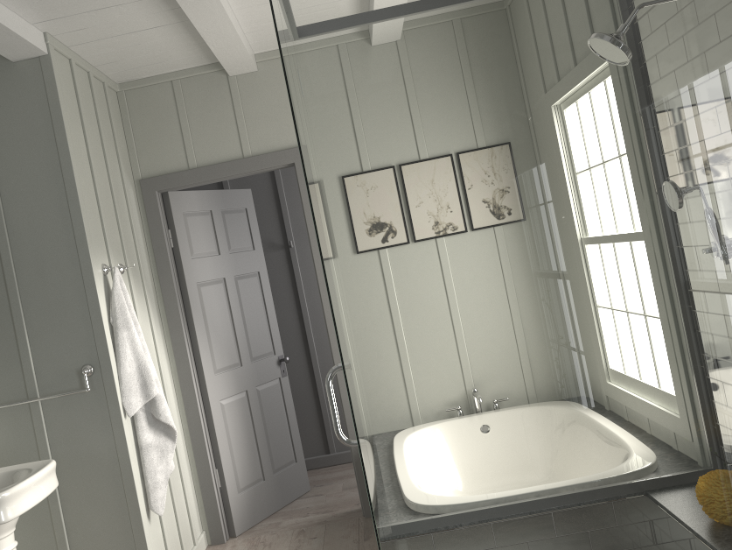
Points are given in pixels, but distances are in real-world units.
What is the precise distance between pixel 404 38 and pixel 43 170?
2424mm

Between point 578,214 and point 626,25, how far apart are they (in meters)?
0.40

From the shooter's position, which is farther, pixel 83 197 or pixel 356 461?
pixel 356 461

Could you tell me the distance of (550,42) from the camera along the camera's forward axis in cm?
164

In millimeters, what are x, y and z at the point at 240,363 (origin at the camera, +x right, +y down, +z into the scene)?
(-796, 559, 4881)

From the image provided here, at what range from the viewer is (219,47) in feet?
12.8

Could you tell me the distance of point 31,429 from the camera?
138 inches

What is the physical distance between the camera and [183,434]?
4.51 meters

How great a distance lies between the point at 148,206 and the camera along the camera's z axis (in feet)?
14.7

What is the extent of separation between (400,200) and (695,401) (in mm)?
740

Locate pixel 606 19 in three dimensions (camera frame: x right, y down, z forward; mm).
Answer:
(501, -532, 1639)

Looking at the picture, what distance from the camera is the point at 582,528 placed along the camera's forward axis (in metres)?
1.66

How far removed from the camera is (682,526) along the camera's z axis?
1657mm

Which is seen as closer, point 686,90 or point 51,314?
point 686,90

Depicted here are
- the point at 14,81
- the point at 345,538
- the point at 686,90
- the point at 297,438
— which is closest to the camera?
the point at 686,90

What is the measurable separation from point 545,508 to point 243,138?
3310mm

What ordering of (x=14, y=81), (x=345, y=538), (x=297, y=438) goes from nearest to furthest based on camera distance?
(x=14, y=81)
(x=345, y=538)
(x=297, y=438)

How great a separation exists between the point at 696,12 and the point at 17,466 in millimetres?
3018

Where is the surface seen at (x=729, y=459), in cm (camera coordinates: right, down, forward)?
(75, 38, 166)

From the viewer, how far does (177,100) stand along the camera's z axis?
4.49 meters

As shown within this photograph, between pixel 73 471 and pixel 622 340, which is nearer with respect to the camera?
pixel 622 340

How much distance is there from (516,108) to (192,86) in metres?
3.25

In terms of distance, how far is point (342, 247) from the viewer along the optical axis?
5.39ft
